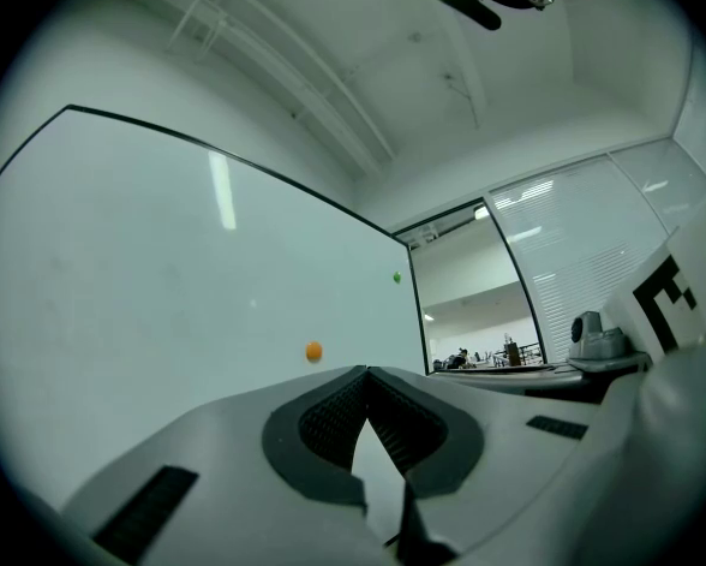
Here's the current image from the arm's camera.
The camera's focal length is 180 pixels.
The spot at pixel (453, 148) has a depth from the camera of 1.42 m.
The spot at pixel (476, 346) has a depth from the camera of 2.41 m.
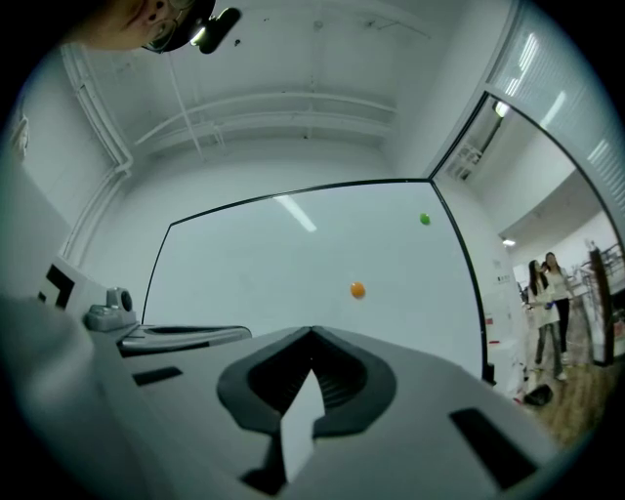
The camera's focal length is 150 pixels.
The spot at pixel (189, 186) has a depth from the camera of 1.34 m.
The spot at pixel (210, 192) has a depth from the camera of 1.30 m.
